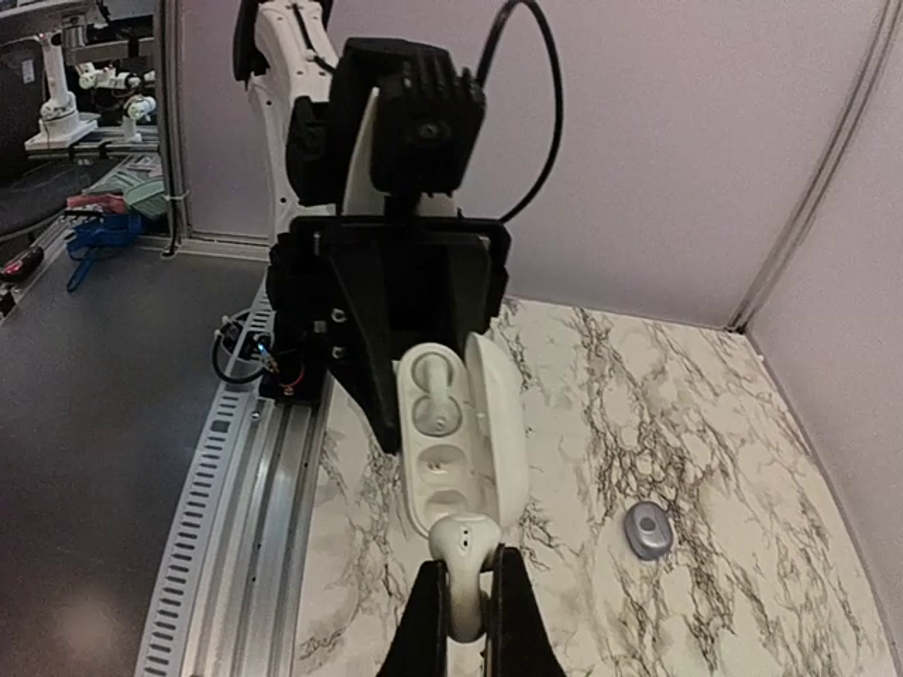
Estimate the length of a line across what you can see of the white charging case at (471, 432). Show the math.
Physical size ~ 3.8 cm
Endpoints: (402, 439), (522, 428)
Size in the image = sqrt((522 - 402)**2 + (439 - 428)**2) = 121 px
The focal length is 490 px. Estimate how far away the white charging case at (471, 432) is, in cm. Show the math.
Depth = focal length * physical size / size in the image = 490 * 3.8 / 121 = 15.4 cm
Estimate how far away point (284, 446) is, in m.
0.464
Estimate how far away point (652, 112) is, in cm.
60.2
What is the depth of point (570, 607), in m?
0.384
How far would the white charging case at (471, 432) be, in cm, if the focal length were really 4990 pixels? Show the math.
Depth = focal length * physical size / size in the image = 4990 * 3.8 / 121 = 156.7 cm
